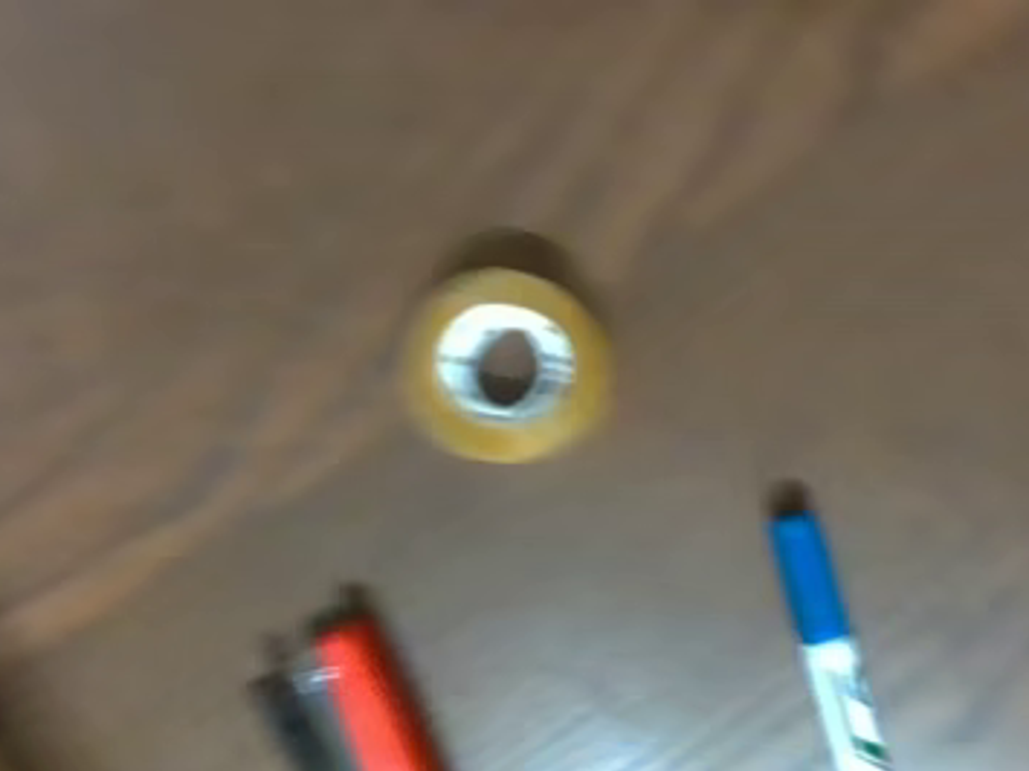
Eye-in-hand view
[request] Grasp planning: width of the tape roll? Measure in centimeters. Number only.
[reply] 5.8
